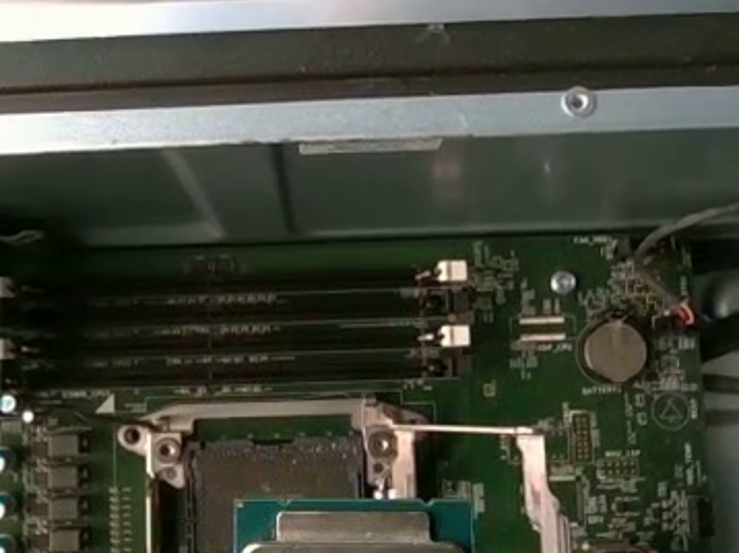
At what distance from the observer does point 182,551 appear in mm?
261

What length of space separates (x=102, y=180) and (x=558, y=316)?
158 mm

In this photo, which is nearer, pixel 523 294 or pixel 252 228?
pixel 252 228

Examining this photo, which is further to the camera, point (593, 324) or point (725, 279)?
point (725, 279)

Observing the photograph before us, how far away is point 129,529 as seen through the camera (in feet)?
0.862

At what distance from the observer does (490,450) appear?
0.274 metres

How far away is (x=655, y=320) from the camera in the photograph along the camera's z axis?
28.2 centimetres

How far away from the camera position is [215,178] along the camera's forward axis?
193mm

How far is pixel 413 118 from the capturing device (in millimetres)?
132

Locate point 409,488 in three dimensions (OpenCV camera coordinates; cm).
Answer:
(1.2, 6.6, 25.7)

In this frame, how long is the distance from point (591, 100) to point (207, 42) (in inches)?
2.43

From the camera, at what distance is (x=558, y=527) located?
0.705ft

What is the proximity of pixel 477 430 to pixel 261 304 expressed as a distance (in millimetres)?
83

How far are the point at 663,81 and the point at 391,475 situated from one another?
0.166 meters

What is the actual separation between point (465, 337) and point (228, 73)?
0.491 feet

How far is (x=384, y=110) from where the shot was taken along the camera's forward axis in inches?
5.17

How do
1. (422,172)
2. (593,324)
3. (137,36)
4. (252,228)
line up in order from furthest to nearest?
1. (593,324)
2. (252,228)
3. (422,172)
4. (137,36)

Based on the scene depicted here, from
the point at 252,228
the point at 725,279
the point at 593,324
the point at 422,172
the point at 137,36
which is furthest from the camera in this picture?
the point at 725,279

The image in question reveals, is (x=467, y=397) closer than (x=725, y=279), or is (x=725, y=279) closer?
(x=467, y=397)

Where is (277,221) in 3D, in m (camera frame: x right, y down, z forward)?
(-0.028, -0.016, 0.246)

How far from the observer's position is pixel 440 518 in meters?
0.153

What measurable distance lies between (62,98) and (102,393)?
0.160 metres

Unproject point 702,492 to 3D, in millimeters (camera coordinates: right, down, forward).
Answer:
(109, 71, 276)
